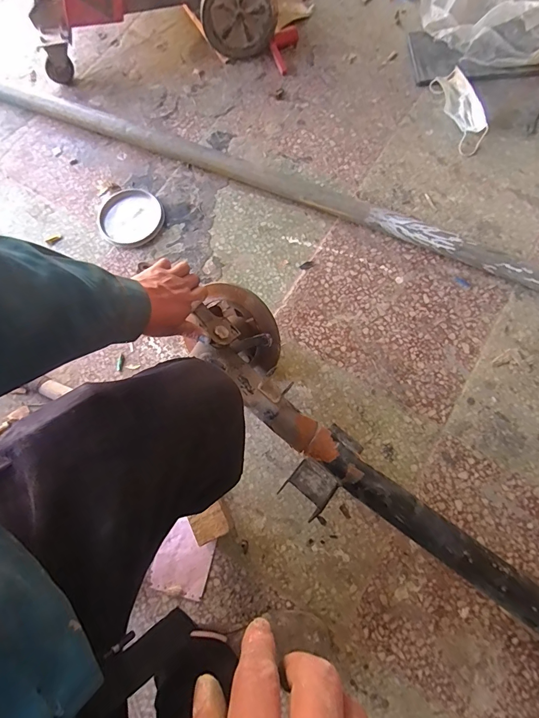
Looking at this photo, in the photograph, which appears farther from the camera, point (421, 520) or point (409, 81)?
point (409, 81)

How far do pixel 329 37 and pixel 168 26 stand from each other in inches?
17.77

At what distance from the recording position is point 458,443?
708 millimetres

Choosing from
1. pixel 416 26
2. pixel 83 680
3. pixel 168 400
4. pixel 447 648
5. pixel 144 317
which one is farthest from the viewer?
pixel 416 26

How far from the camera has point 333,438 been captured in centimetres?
59.8

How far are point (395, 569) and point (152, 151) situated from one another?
1.04 meters

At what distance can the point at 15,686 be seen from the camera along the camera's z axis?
7.50 inches

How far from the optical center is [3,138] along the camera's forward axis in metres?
0.95

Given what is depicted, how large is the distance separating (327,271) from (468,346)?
1.085 feet

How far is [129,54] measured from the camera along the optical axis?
1.02 m

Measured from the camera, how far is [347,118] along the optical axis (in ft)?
3.06

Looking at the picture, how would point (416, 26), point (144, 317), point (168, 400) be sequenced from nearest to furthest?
point (168, 400) → point (144, 317) → point (416, 26)

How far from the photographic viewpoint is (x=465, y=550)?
1.772 ft

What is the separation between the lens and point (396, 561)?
2.141 ft

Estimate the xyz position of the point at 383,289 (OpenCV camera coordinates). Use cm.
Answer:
(24.6, -15.0, 80.2)

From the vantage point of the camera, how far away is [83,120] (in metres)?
0.93

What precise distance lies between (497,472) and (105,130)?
115.7cm

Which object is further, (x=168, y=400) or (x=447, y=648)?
(x=447, y=648)

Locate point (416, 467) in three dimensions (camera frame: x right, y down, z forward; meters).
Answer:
(0.277, 0.204, 0.699)

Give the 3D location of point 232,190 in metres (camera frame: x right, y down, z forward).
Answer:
(-0.086, -0.397, 0.876)

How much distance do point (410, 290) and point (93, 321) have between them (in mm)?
631

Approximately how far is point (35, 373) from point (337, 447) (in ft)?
1.39

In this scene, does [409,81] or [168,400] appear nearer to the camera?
[168,400]
